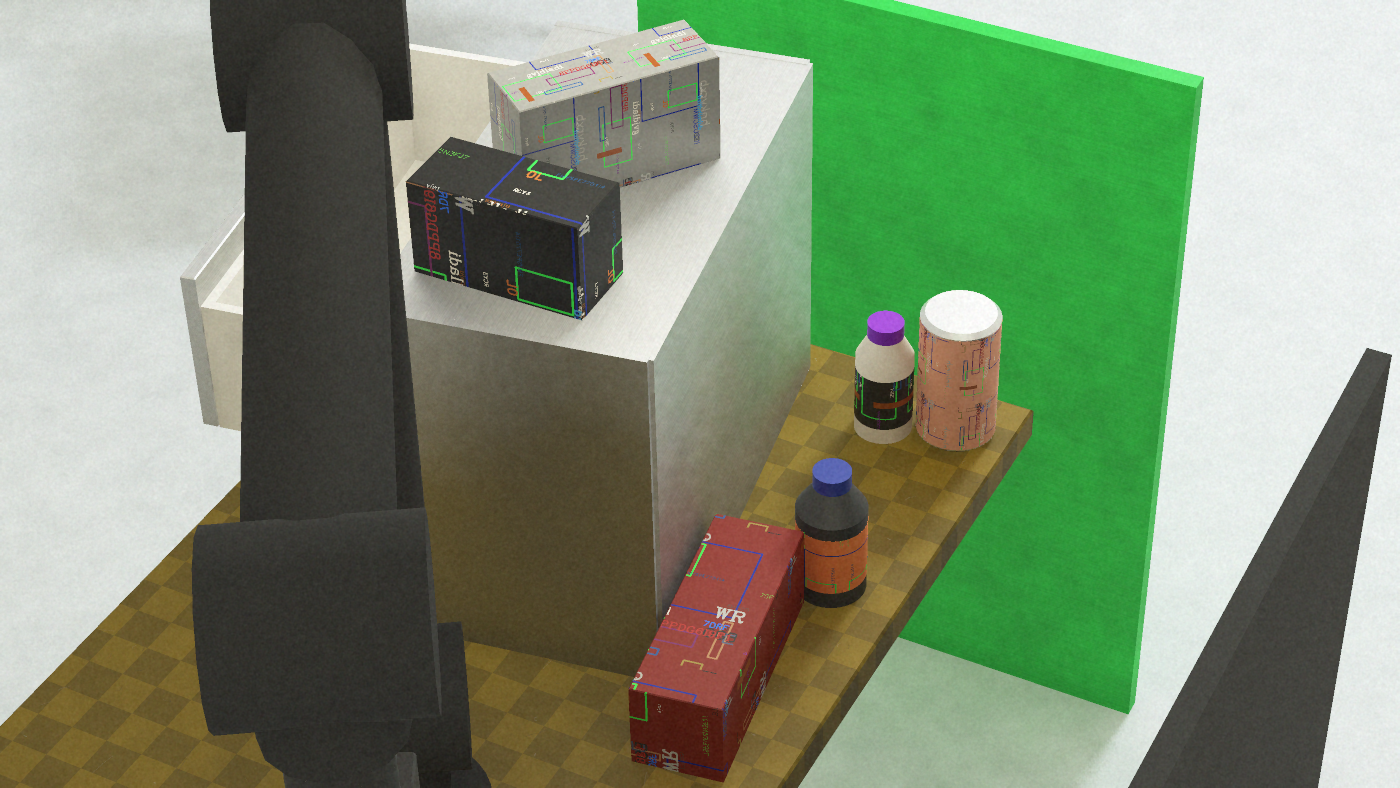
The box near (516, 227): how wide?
I'd say 0.10 m.
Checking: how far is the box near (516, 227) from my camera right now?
Its depth is about 1.97 m.
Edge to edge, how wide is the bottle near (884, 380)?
Around 0.05 m across.
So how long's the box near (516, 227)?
Best guess, 0.15 m.
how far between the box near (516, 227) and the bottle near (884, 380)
Around 0.46 m.
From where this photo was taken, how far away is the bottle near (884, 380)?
Close to 2.31 m.
